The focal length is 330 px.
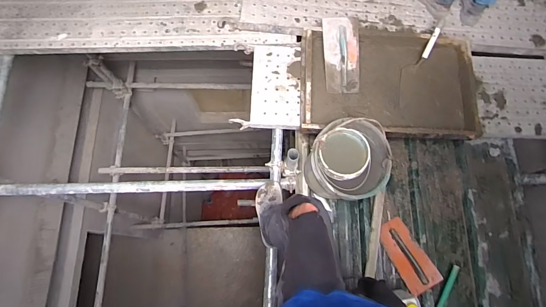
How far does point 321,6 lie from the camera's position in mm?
1602

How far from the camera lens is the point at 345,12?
1599 mm

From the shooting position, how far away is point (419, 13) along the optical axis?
64.44 inches

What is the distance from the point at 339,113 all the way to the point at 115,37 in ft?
3.736

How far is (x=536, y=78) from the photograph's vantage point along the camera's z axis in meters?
1.602

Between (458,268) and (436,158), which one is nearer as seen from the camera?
(458,268)

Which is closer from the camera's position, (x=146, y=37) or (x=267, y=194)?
(x=267, y=194)

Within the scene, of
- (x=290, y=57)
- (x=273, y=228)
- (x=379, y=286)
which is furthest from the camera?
(x=290, y=57)

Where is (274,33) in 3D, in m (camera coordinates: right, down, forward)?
(0.009, -0.588, 1.588)

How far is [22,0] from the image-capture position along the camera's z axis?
169.1 centimetres

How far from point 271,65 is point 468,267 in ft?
4.356

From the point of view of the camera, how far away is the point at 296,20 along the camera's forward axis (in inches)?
62.02

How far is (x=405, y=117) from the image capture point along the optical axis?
57.34 inches

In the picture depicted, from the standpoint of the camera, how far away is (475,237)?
1516 mm

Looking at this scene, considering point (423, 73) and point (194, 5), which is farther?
point (194, 5)

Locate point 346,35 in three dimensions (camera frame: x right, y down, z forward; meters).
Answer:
(0.334, -0.534, 1.442)

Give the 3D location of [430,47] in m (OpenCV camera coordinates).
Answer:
(0.739, -0.498, 1.479)

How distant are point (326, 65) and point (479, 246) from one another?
1134 millimetres

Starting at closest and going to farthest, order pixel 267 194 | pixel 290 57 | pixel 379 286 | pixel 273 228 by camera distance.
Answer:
pixel 379 286 → pixel 273 228 → pixel 267 194 → pixel 290 57

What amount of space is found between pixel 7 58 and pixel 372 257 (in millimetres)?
1993

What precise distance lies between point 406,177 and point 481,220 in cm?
42.2

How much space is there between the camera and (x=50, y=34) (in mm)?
1641

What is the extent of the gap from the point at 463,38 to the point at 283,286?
141.3cm
